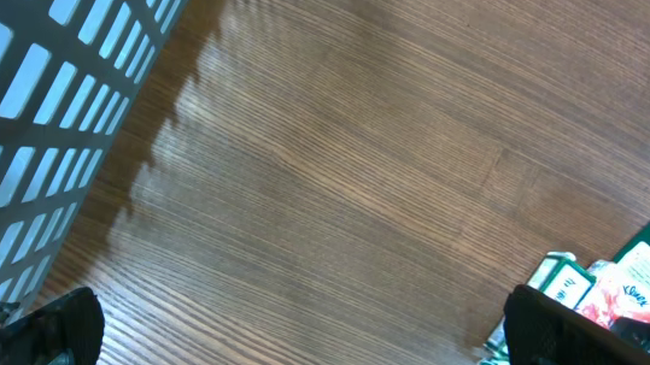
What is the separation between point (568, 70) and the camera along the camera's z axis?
1.107ft

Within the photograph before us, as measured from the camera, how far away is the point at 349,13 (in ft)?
1.02

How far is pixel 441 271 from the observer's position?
0.32 metres

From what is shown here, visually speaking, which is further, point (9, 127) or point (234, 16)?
point (234, 16)

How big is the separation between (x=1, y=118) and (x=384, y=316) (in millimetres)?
279

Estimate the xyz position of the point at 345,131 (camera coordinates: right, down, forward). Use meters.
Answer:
(0.016, -0.040, 0.312)

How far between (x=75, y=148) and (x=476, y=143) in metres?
0.29

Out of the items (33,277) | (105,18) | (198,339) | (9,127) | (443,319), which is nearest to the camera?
(9,127)

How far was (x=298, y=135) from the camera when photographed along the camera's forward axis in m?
0.31

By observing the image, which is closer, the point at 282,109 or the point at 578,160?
the point at 282,109

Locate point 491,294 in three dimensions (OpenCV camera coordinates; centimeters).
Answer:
(13.6, 9.2, 33.0)

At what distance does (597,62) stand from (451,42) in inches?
5.17

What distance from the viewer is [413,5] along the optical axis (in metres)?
0.32

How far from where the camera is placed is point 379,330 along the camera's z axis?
0.32 metres

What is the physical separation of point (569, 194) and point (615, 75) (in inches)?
4.40

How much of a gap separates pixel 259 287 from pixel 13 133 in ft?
0.67

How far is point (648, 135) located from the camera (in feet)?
1.14

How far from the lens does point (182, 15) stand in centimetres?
29.3

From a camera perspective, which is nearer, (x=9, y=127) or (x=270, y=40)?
(x=9, y=127)

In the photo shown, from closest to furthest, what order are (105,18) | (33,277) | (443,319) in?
(105,18) < (33,277) < (443,319)

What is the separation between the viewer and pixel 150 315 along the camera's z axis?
0.960 feet

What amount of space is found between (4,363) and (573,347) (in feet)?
0.33

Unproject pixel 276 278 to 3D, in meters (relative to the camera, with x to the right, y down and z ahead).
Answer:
(-0.038, 0.075, 0.305)
